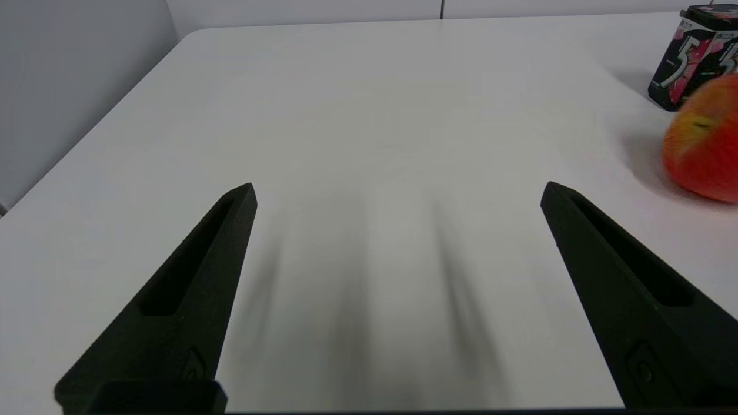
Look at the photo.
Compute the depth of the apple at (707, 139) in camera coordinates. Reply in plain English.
In camera coordinates, the apple at (707, 139) has a depth of 23.6cm.

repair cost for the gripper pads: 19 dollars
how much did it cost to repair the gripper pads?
19 dollars

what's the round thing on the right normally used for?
eating, it's a fruit

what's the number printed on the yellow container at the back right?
it's a 5, but the container is black and pink

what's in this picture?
two dark gripper fingers over a mostly empty white table, with a red apple and a small black and pink container at the right edge.

